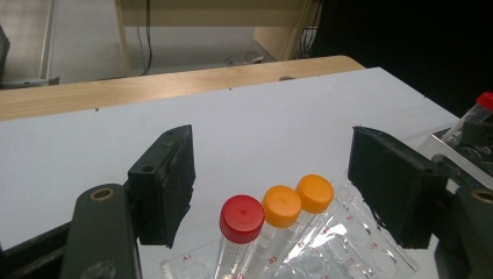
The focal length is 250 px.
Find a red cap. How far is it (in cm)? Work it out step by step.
Pixel: (242, 212)
Endpoints: (241, 195), (241, 243)
Size in pixels = 243 − 195 = 48 px
Physical size ≈ 2.2 cm
Distance from the camera = focal length × physical size / size in pixels = 250 × 2.2 / 48 = 11.5 cm
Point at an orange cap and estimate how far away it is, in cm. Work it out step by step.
Pixel: (281, 201)
Endpoints: (271, 225), (289, 188)
Size in pixels = √((289 − 271)² + (225 − 188)²) = 41 px
Physical size ≈ 2.2 cm
Distance from the camera = focal length × physical size / size in pixels = 250 × 2.2 / 41 = 13.4 cm
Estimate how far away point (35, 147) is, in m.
0.278
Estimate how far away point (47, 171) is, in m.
0.259
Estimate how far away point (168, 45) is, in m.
2.031
